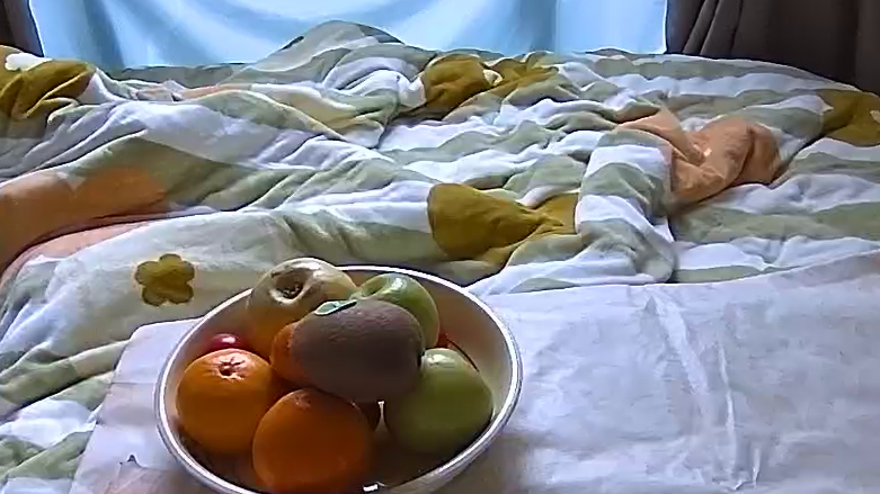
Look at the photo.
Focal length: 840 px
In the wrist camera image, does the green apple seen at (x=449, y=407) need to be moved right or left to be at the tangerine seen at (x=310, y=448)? Left
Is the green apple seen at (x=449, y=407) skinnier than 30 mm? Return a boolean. False
